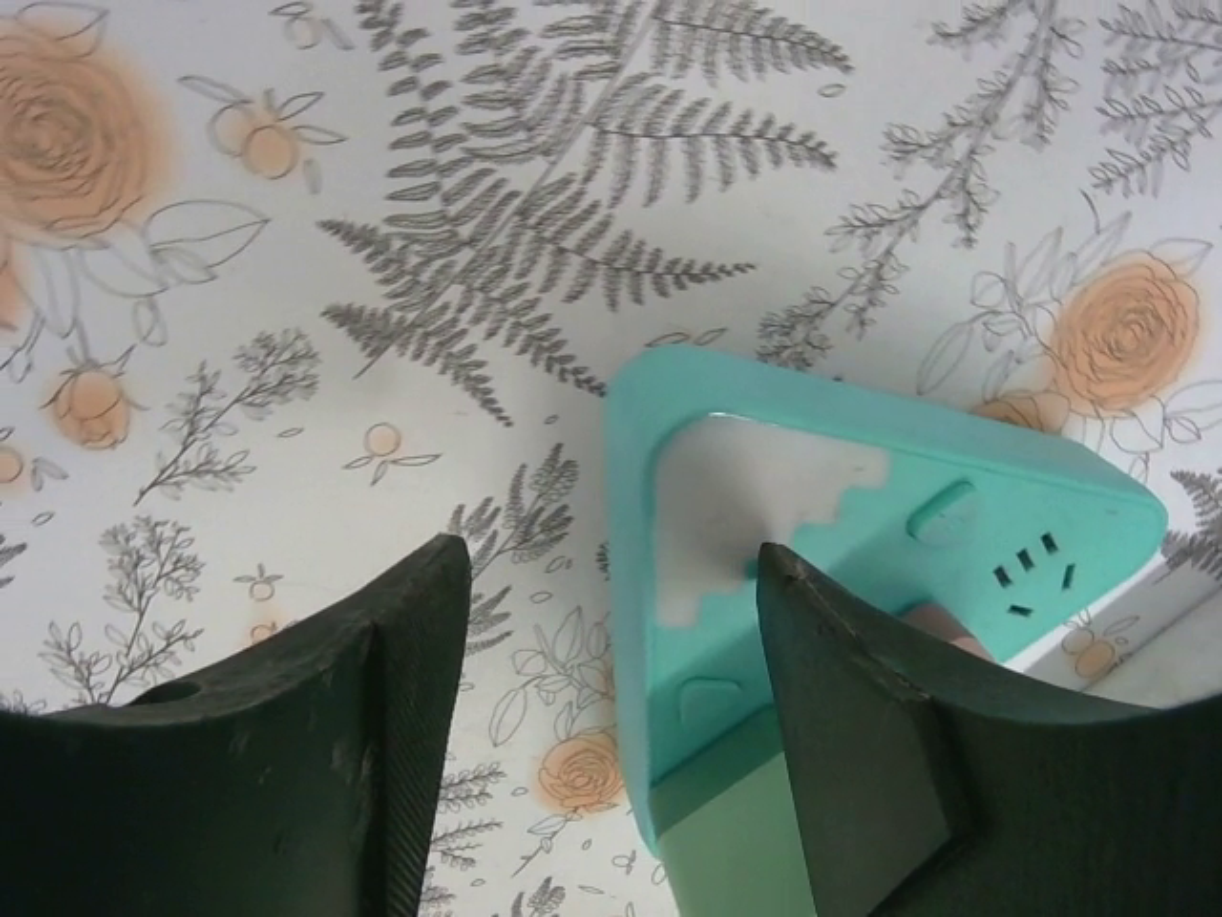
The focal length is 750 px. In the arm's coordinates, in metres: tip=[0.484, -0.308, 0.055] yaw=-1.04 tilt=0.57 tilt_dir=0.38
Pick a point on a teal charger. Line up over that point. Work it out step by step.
Teal charger: pixel (919, 501)
Spot straight below the gripper: (595, 483)
Gap right in the picture ≈ 0.063 m
Gap up in the picture ≈ 0.008 m, ignoring height (the point only appears below the landing spot because of the viewpoint)
Picture right, in the arm's axes = (cos(yaw), sin(yaw)) = (cos(-1.04), sin(-1.04)) = (0.506, -0.862)
Picture up, in the arm's axes = (-sin(yaw), cos(yaw)) = (0.862, 0.506)
Move = gap right × picture right + gap up × picture up = 0.063 × (0.506, -0.862) + 0.008 × (0.862, 0.506) = (0.039, -0.050) m
New position = tip + move = (0.484, -0.308) + (0.039, -0.050) = (0.523, -0.358) m
Length of the move = √(0.039² + (-0.050)²) = 0.063 m
Lined up to begin with (within 0.02 m)? 0.063 ≥ 0.02, so no
